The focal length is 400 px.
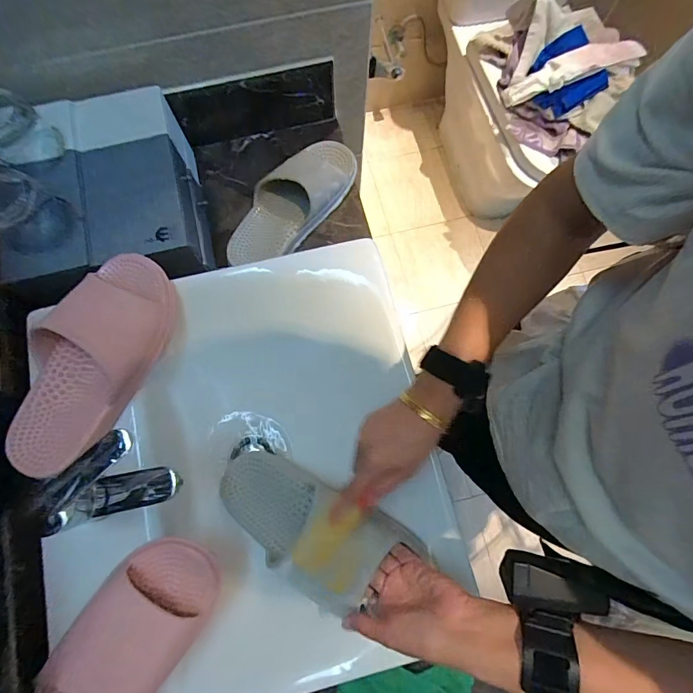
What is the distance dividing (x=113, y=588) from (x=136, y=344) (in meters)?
0.242

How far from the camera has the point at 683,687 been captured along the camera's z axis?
258 millimetres

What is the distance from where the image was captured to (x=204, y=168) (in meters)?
0.663

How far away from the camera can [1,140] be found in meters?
0.495

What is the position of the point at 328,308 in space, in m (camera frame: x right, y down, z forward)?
(-0.023, -0.048, 0.508)

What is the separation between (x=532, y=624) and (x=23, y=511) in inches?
19.82

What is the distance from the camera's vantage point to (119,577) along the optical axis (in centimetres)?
38.2

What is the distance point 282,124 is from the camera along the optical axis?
0.690 metres

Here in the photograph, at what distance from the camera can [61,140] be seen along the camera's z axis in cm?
53.5

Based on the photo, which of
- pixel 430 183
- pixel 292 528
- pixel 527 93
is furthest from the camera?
pixel 430 183

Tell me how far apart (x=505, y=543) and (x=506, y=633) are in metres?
1.045

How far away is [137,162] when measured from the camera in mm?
539

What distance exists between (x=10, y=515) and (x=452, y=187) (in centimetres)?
148.5

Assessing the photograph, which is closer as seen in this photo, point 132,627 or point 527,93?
point 132,627

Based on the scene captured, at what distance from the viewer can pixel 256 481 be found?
48.8cm

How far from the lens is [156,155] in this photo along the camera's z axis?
1.769ft

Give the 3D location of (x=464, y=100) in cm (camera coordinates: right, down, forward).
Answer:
(39.8, -83.2, 134.8)

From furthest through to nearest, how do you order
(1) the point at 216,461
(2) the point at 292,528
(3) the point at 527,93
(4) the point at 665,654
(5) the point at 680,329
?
1. (3) the point at 527,93
2. (1) the point at 216,461
3. (2) the point at 292,528
4. (4) the point at 665,654
5. (5) the point at 680,329

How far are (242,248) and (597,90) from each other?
0.882 meters

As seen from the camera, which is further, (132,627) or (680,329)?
(132,627)

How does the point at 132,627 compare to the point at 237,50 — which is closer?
the point at 132,627

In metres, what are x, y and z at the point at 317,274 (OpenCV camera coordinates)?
(-0.037, -0.093, 0.520)

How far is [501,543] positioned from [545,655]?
104.5 centimetres
